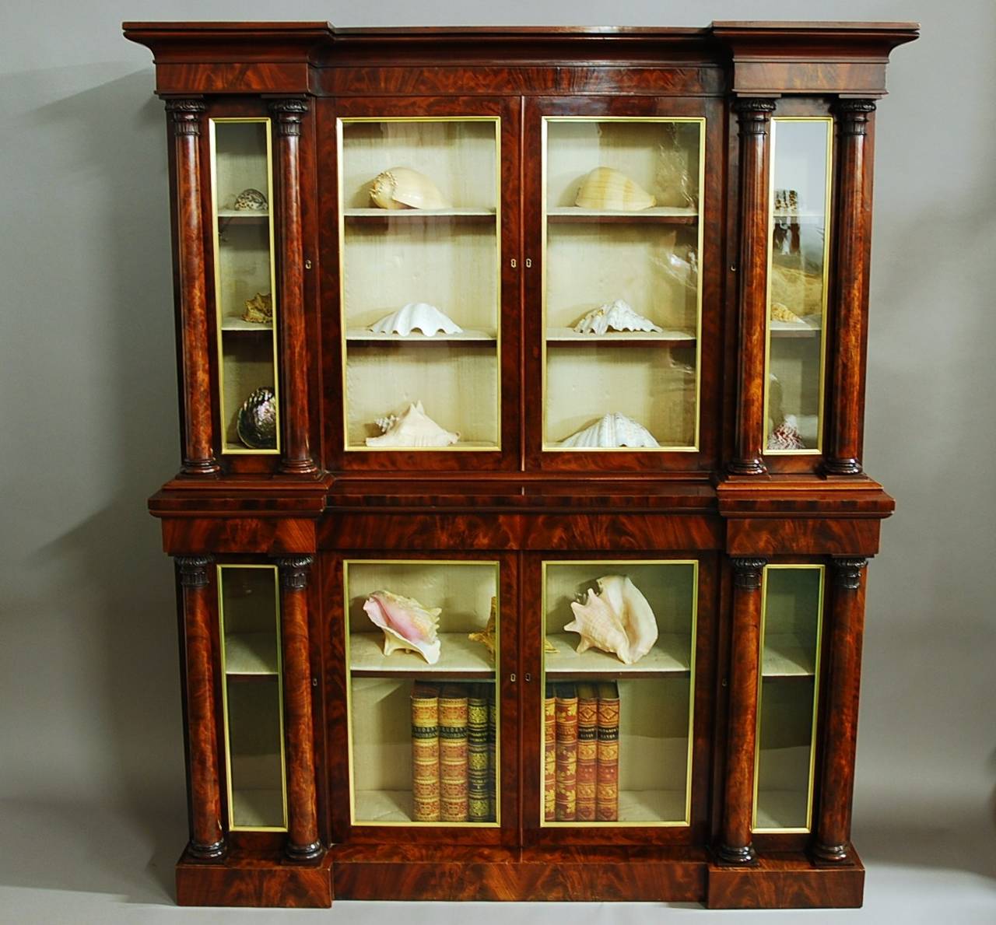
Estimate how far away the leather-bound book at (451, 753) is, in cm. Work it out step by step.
Opposite edges: (453, 685), (452, 822)
True size ≈ 37.8 cm
Apparent size = √((453 − 452)² + (822 − 685)²) = 137 px
Focal length ≈ 1220 px
Distance = focal length × true size ÷ apparent size = 1220 × 37.8 ÷ 137 = 336.6 cm
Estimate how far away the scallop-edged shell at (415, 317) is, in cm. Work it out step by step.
Opposite edges: (369, 328), (463, 330)
True size ≈ 24.9 cm
Apparent size = √((463 − 369)² + (330 − 328)²) = 94 px
Distance = focal length × true size ÷ apparent size = 1220 × 24.9 ÷ 94 = 323.2 cm
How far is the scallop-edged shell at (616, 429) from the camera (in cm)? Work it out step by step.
Opposite edges: (560, 442), (657, 441)
True size ≈ 26.1 cm
Apparent size = √((657 − 560)² + (442 − 441)²) = 97 px
Distance = focal length × true size ÷ apparent size = 1220 × 26.1 ÷ 97 = 328.3 cm
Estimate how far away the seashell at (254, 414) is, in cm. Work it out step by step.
Opposite edges: (260, 387), (260, 449)
True size ≈ 16.4 cm
Apparent size = 449 − 387 = 62 px
Distance = focal length × true size ÷ apparent size = 1220 × 16.4 ÷ 62 = 322.7 cm
